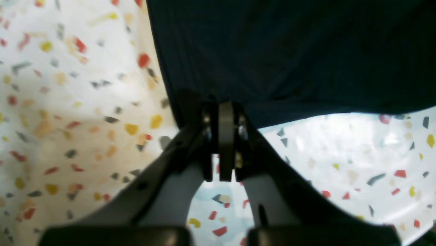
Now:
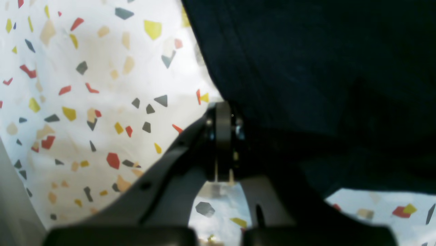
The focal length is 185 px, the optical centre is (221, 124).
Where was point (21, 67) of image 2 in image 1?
[12, 154]
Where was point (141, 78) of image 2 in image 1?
[121, 159]
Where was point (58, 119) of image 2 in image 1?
[40, 194]
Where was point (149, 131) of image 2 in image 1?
hidden
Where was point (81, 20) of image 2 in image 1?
[78, 124]
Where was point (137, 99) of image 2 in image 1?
[116, 174]
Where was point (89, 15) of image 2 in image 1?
[85, 121]
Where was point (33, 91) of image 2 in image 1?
[20, 173]
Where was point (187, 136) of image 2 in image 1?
on the gripper
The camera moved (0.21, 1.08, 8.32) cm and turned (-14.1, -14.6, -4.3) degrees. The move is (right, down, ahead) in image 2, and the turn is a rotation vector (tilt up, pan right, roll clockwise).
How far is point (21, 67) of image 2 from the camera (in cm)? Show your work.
In image 1: (12, 154)
Lens distortion: too large to triangulate
Depth by eye ≈ 14.2 cm
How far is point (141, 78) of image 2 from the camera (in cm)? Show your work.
In image 1: (121, 159)
Lens distortion: small
With the camera's turn undone = (121, 159) rotated by (14.1, 14.6, 4.3) degrees = (176, 107)
Shift in x = 176 − 141 = 35 px
Pixels from centre = 176 − 221 = -45 px
Depth = (focal length × move right − pixels from centre × move ahead) ÷ shift = (185 × 0.21 − (-45) × 8.32) ÷ 35 = (38.85 − (-374.4)) ÷ 35 = 413.25 ÷ 35 = 11.8 cm
